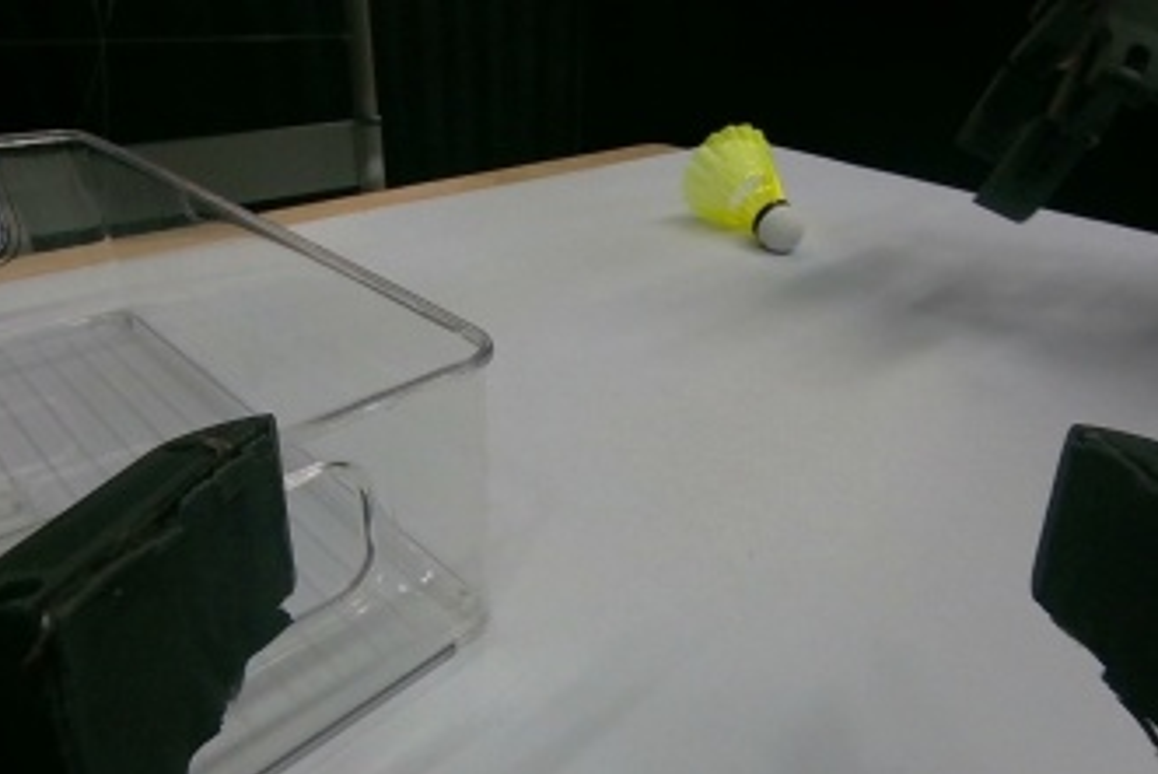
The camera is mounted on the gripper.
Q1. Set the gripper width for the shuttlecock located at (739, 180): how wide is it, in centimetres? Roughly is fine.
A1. 6 cm.

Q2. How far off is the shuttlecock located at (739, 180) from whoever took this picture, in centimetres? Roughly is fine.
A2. 46 cm.

